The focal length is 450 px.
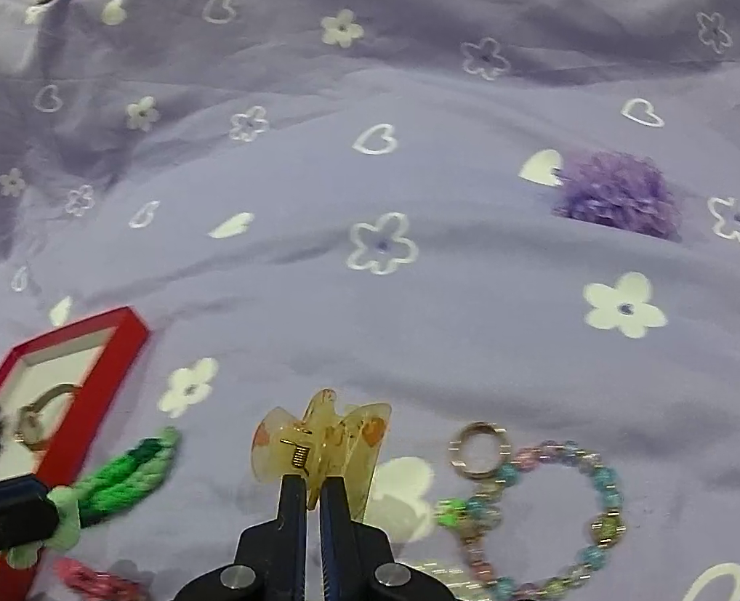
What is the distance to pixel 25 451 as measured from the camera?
26.3cm

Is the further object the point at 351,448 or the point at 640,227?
the point at 640,227

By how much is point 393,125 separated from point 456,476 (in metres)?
0.308

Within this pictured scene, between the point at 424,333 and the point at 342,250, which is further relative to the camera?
the point at 342,250

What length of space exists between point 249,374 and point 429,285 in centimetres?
11.1

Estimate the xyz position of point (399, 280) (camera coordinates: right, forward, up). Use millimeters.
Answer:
(17, 255, 11)

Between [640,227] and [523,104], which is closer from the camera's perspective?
[640,227]

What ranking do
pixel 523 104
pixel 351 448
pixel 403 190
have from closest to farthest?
pixel 351 448 → pixel 403 190 → pixel 523 104

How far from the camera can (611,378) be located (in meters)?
0.173

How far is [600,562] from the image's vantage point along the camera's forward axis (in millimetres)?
123

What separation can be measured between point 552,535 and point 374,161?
11.85 inches

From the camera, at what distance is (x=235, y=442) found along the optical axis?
209 mm

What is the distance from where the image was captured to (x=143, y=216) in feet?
1.382

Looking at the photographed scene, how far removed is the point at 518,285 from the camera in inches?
8.91

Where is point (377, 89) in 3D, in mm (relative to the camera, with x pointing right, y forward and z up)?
(13, 401, 205)

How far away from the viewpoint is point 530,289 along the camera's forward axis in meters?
0.222

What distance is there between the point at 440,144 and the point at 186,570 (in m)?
0.339

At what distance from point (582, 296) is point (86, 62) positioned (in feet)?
1.905

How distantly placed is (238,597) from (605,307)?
203 mm

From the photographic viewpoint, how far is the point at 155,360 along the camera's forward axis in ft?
0.924

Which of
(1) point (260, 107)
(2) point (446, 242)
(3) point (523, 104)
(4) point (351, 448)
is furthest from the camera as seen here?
(1) point (260, 107)

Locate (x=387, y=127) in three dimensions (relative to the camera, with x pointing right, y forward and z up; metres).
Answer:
(0.019, 0.379, 0.155)

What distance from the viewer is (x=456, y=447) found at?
176 millimetres
